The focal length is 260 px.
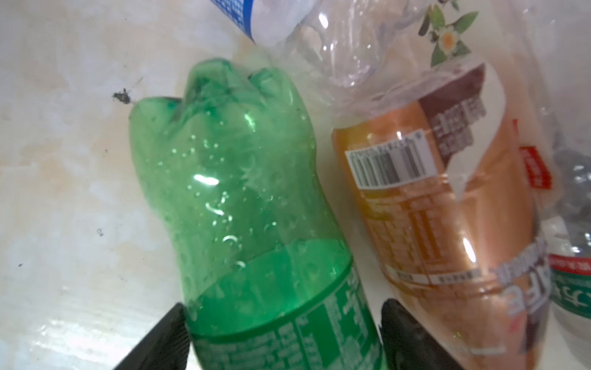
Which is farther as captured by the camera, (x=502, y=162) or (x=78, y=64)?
(x=78, y=64)

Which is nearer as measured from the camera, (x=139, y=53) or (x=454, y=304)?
(x=454, y=304)

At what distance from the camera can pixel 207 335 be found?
76 millimetres

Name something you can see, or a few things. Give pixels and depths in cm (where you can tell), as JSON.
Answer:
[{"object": "green bottle", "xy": [242, 205]}, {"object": "brown-label bottle", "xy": [441, 205], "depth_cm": 7.9}]

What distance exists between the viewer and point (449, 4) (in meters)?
0.104

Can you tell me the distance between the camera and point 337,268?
8.0cm

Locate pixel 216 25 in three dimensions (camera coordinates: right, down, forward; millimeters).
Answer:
(-40, -75, 123)

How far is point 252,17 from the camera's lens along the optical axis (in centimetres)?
8.9

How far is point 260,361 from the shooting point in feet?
0.230

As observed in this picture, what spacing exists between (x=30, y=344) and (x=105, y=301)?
3.4 cm

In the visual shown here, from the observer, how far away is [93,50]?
0.113 m

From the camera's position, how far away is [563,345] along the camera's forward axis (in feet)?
0.516

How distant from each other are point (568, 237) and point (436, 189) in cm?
7.6

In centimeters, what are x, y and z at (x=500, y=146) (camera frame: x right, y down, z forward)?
(5.9, -1.1, 7.6)

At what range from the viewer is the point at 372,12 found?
86mm

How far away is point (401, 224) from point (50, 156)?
0.149 m

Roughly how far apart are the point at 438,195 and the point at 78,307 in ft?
0.497
